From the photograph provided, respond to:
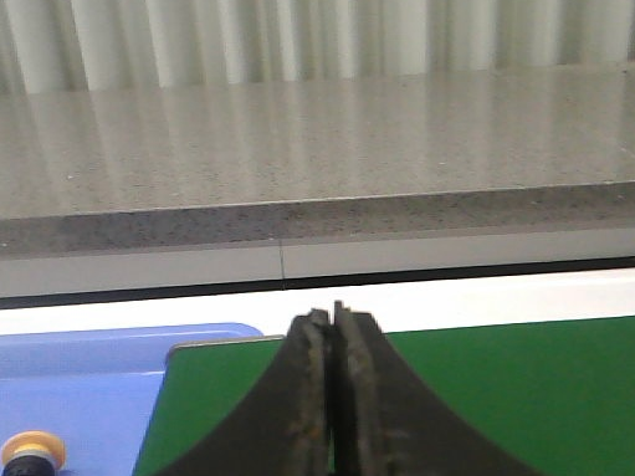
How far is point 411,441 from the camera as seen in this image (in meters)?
0.073

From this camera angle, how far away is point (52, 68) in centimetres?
105.5

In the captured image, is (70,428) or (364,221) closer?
(70,428)

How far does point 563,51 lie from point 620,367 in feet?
2.864

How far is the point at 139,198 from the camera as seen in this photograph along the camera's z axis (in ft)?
1.931

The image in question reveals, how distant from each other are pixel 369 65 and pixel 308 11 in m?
0.140

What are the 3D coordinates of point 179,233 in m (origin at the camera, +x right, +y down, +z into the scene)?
(-0.129, -0.005, 0.574)

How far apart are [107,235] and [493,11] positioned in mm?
791

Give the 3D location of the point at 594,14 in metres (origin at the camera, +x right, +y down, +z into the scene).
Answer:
(0.490, -0.396, 1.062)

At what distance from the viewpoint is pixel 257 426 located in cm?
7.8

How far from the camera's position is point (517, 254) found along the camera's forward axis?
60.1 centimetres

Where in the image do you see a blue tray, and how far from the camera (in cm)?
[66, 398], 47.0 cm

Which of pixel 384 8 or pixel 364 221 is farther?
pixel 384 8

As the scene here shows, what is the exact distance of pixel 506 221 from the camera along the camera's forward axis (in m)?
0.583

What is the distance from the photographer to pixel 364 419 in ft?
0.267

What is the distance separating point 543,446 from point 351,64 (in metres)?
0.863

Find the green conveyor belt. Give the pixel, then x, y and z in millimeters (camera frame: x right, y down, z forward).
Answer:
(527,403), at (117, 91, 342)

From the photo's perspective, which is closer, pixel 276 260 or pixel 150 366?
pixel 150 366

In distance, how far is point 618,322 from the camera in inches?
15.90
